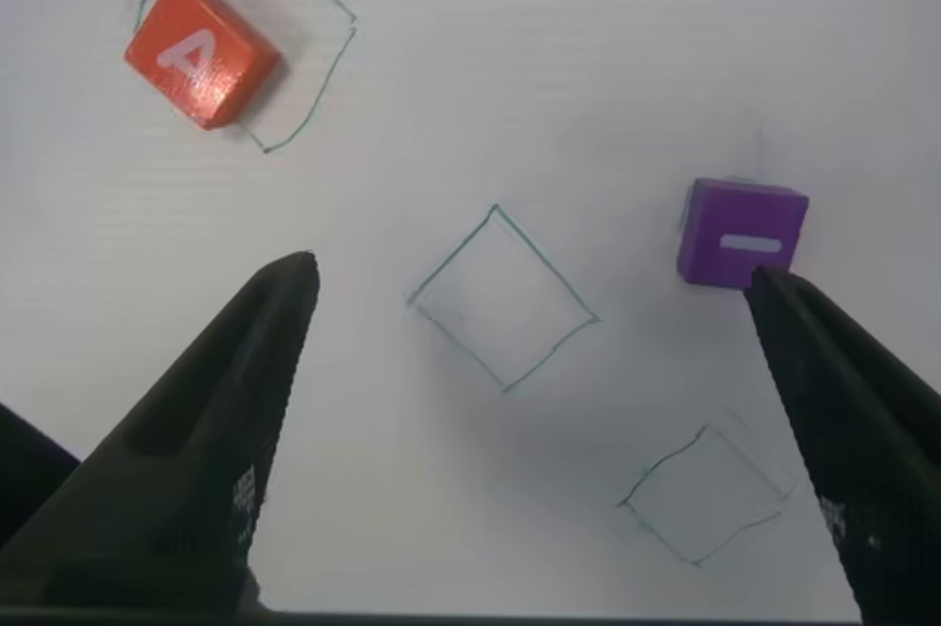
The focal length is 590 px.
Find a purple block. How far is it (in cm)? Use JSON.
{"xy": [741, 226], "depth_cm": 17.0}
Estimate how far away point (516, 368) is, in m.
0.211
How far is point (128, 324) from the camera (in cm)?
21.7
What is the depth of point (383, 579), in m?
0.256
